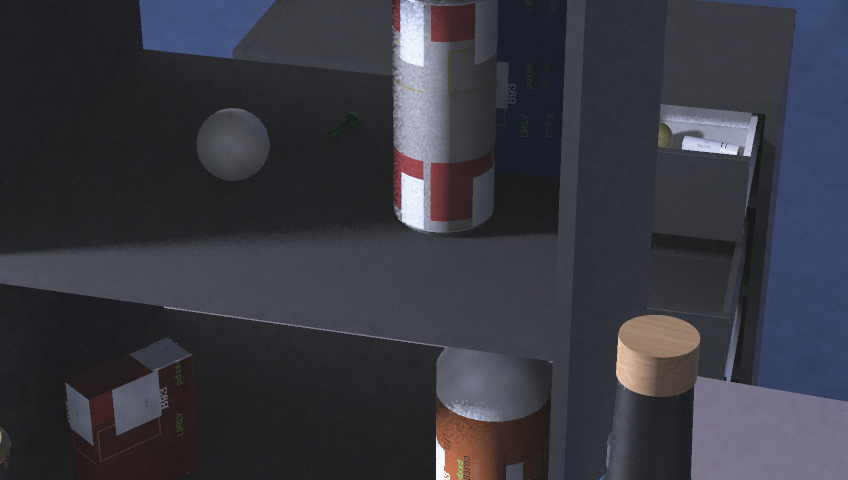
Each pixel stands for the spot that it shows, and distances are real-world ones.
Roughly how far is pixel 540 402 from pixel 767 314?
1991 millimetres

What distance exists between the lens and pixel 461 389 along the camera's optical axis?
3.186 feet

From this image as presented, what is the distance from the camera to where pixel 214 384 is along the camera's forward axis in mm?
1175

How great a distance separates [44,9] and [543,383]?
0.350 meters

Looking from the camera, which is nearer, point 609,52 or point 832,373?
point 609,52

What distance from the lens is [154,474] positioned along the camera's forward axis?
1.071 meters

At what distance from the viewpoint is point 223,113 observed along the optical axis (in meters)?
0.986

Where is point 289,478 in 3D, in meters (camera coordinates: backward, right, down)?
(-1.085, -0.080, 0.143)

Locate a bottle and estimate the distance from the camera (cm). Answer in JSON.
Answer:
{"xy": [491, 416], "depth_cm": 97.2}

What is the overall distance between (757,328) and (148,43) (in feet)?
6.559

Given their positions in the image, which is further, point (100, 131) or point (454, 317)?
point (100, 131)

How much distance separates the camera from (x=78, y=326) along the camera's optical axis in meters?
1.124

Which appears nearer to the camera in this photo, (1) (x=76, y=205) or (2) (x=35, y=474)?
(1) (x=76, y=205)

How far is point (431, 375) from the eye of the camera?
118.4cm

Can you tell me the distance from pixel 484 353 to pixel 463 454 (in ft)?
0.202

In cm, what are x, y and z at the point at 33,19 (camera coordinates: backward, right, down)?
(-101.1, -21.8, -12.3)

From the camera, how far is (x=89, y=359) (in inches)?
45.14

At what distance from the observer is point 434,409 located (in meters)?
1.150
